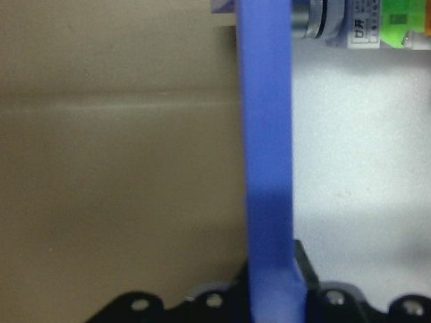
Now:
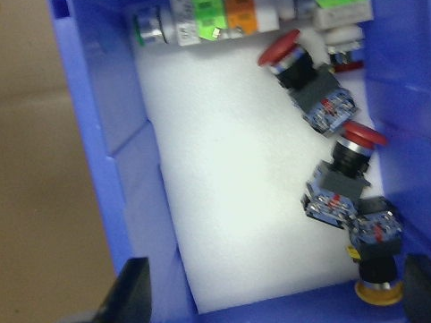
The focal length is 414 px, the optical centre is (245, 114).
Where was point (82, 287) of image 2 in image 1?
out of view
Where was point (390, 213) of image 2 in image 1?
out of view
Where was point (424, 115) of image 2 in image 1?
out of view
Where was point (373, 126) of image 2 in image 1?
out of view
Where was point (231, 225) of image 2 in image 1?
hidden
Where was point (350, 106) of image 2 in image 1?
out of view
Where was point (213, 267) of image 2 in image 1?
out of view
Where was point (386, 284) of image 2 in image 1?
out of view
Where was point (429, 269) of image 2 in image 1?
on the gripper
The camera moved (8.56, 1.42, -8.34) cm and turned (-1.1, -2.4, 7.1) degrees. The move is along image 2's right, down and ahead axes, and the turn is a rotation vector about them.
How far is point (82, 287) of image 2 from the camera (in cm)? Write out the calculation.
Same point in image 1: out of view, so can't triangulate
Depth by eye ≈ 36.9 cm
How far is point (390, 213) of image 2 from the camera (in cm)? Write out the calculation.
Same point in image 1: out of view, so can't triangulate
Depth by eye ≈ 30.1 cm
